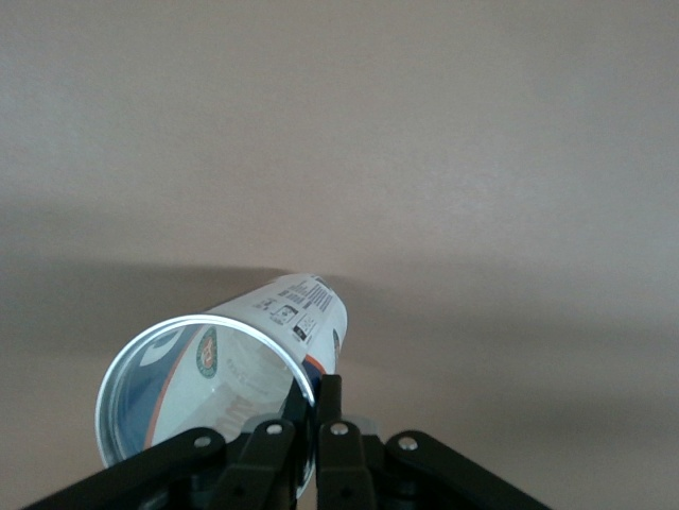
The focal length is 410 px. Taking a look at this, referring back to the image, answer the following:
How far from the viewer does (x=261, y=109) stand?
0.340 m

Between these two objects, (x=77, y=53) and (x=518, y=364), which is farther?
(x=518, y=364)

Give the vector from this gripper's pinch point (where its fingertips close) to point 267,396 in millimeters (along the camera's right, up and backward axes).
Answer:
(-29, -9, -50)

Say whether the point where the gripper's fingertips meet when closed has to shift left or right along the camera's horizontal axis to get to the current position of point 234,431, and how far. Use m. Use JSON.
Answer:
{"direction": "left", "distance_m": 0.039}

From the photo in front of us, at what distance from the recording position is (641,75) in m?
0.403

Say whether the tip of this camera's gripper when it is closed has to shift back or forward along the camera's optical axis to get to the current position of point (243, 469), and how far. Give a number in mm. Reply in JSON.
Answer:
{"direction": "back", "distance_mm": 71}

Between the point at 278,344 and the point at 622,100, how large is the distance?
1.439 ft

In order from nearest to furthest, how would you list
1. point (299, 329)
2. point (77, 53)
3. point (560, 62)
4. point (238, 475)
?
point (238, 475) < point (299, 329) < point (77, 53) < point (560, 62)

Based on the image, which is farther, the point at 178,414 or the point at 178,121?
the point at 178,121

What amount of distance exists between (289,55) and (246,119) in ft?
0.208

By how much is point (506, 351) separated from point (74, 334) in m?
0.396

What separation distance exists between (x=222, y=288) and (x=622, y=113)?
420 mm

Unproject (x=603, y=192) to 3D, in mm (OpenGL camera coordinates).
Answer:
(263, 67, -412)

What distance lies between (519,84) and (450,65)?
0.232ft

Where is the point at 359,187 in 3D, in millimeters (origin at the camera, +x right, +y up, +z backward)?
(14, 64, -364)

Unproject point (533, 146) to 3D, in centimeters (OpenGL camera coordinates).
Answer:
(18.2, 10.8, -39.1)

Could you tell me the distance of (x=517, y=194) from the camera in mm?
395

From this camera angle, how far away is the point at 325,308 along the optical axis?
23.0 cm

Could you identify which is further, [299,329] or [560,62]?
[560,62]

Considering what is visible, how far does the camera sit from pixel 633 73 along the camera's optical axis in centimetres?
40.1

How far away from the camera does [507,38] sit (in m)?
0.371

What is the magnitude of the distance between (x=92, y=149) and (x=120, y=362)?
24.2 centimetres

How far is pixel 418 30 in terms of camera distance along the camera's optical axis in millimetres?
355

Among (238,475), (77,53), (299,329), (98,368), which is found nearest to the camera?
(238,475)

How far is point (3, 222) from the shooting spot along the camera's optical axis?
0.315 meters

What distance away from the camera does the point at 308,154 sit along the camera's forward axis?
0.352m

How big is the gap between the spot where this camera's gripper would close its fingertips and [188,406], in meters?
0.062
